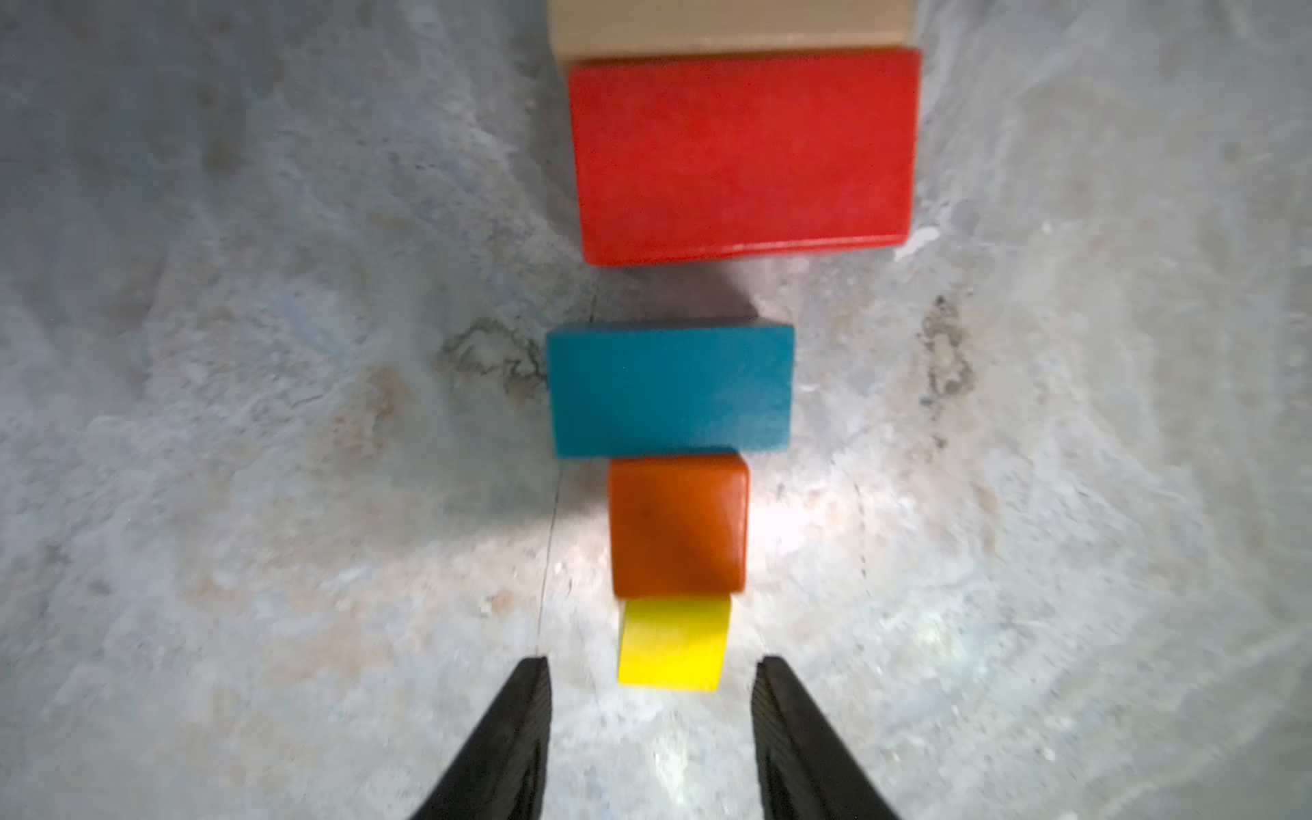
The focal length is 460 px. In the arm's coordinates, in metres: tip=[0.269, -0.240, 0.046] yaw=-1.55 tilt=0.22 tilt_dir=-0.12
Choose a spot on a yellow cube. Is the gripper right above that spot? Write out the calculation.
Yellow cube: at (674, 644)
Going straight down, the gripper lands at: (646, 639)
Offset right in the picture ≈ 0.006 m
Offset up in the picture ≈ -0.001 m
Picture right, in the arm's axes = (cos(yaw), sin(yaw)) = (cos(-1.55), sin(-1.55)) = (0.021, -1.000)
Picture up, in the arm's axes = (-sin(yaw), cos(yaw)) = (1.000, 0.021)
Move = offset right × picture right + offset up × picture up = 0.006 × (0.021, -1.000) + (-0.001) × (1.000, 0.021) = (-0.001, -0.006) m
Goal = tip + move = (0.269, -0.240) + (-0.001, -0.006) = (0.268, -0.246) m
Length of the move = √((-0.001)² + (-0.006)²) = 0.006 m
Lined up (within 0.02 m)? 0.006 < 0.02, so yes
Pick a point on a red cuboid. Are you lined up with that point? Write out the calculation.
Red cuboid: at (743, 152)
Going straight down, the gripper lands at: (646, 639)
Offset right in the picture ≈ 0.017 m
Offset up in the picture ≈ 0.094 m
Picture right, in the arm's axes = (cos(yaw), sin(yaw)) = (cos(-1.55), sin(-1.55)) = (0.021, -1.000)
Picture up, in the arm's axes = (-sin(yaw), cos(yaw)) = (1.000, 0.021)
Move = offset right × picture right + offset up × picture up = 0.017 × (0.021, -1.000) + 0.094 × (1.000, 0.021) = (0.094, -0.015) m
Goal = tip + move = (0.269, -0.240) + (0.094, -0.015) = (0.363, -0.255) m
Length of the move = √(0.094² + (-0.015)²) = 0.095 m
Lined up (within 0.02 m)? 0.095 ≥ 0.02, so no
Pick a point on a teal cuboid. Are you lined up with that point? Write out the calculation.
Teal cuboid: at (671, 387)
Going straight down, the gripper lands at: (646, 639)
Offset right in the picture ≈ 0.005 m
Offset up in the picture ≈ 0.055 m
Picture right, in the arm's axes = (cos(yaw), sin(yaw)) = (cos(-1.55), sin(-1.55)) = (0.021, -1.000)
Picture up, in the arm's axes = (-sin(yaw), cos(yaw)) = (1.000, 0.021)
Move = offset right × picture right + offset up × picture up = 0.005 × (0.021, -1.000) + 0.055 × (1.000, 0.021) = (0.055, -0.004) m
Goal = tip + move = (0.269, -0.240) + (0.055, -0.004) = (0.324, -0.244) m
Length of the move = √(0.055² + (-0.004)²) = 0.055 m
Lined up (within 0.02 m)? 0.055 ≥ 0.02, so no
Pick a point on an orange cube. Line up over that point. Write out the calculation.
Orange cube: at (678, 524)
Going straight down, the gripper lands at: (646, 639)
Offset right in the picture ≈ 0.007 m
Offset up in the picture ≈ 0.028 m
Picture right, in the arm's axes = (cos(yaw), sin(yaw)) = (cos(-1.55), sin(-1.55)) = (0.021, -1.000)
Picture up, in the arm's axes = (-sin(yaw), cos(yaw)) = (1.000, 0.021)
Move = offset right × picture right + offset up × picture up = 0.007 × (0.021, -1.000) + 0.028 × (1.000, 0.021) = (0.028, -0.006) m
Goal = tip + move = (0.269, -0.240) + (0.028, -0.006) = (0.297, -0.246) m
Length of the move = √(0.028² + (-0.006)²) = 0.029 m
Lined up already (within 0.02 m)? 0.029 ≥ 0.02, so no
